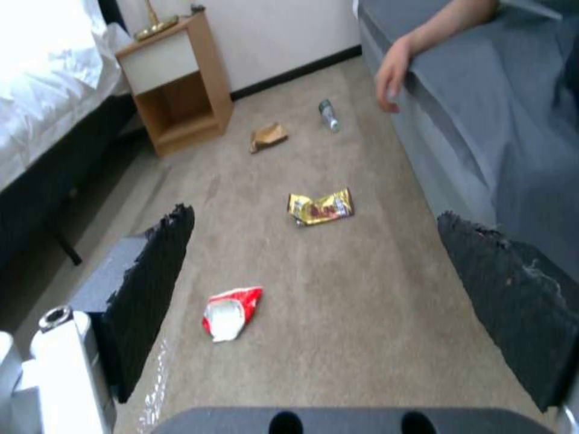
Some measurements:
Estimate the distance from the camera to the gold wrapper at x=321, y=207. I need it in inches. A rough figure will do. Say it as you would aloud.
Thirty-six inches

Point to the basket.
No basket in this image

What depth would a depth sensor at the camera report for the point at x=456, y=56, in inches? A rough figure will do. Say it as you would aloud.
Twenty-two inches

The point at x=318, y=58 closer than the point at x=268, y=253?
No

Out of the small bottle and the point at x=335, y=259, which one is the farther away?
The small bottle

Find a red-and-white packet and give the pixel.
x=231, y=311

